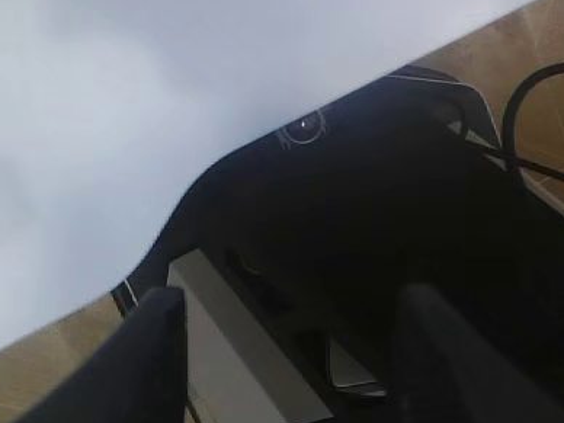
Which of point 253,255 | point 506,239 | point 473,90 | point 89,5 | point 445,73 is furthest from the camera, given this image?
point 445,73

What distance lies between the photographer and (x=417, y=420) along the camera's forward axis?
0.107 metres

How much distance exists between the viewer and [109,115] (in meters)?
0.226

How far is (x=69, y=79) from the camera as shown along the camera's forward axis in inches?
8.74

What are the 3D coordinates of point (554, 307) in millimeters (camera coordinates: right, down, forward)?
(172, 60, 462)

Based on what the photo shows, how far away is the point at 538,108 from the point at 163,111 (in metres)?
0.902

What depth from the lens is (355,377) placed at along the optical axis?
0.554m

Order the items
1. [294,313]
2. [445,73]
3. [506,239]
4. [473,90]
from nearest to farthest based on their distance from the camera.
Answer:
1. [506,239]
2. [294,313]
3. [473,90]
4. [445,73]

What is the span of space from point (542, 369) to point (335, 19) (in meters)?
0.275

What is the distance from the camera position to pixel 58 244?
22.6 cm

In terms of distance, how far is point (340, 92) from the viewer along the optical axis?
0.245m

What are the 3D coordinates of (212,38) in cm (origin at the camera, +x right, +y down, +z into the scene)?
(-2.3, -5.7, 23.2)

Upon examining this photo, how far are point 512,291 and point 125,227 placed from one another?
1.088 feet

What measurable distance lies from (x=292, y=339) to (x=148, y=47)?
37.2 cm

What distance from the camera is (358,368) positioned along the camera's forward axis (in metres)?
0.554

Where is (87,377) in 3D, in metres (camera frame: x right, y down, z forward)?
(-0.024, 0.020, 0.091)

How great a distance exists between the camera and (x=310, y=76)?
24.1cm

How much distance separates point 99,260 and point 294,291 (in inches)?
14.89

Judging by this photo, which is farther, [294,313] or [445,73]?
[445,73]

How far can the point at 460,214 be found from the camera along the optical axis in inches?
22.66

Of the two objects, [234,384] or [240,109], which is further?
[234,384]

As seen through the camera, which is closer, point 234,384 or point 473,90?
point 234,384

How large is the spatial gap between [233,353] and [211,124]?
15.09 inches
